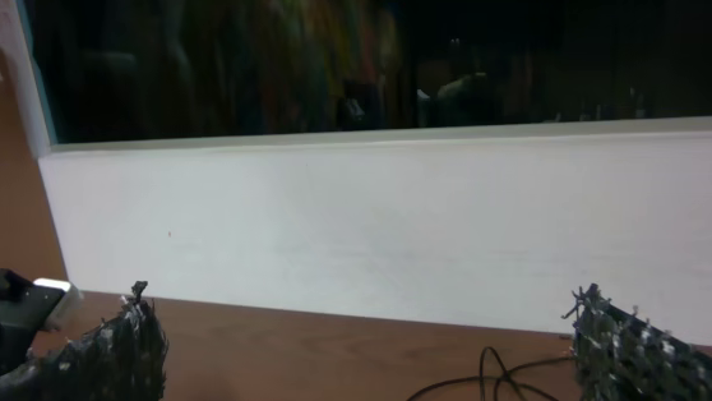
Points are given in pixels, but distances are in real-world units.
Straight-line distance, the spot at (541, 356) to the spot at (334, 199): 45.8 cm.
Comparing the spot at (130, 240) and the spot at (334, 199), the more distant object is the spot at (130, 240).
Measured point to point, the spot at (29, 327) and the spot at (606, 98) are 84.4 cm apart.
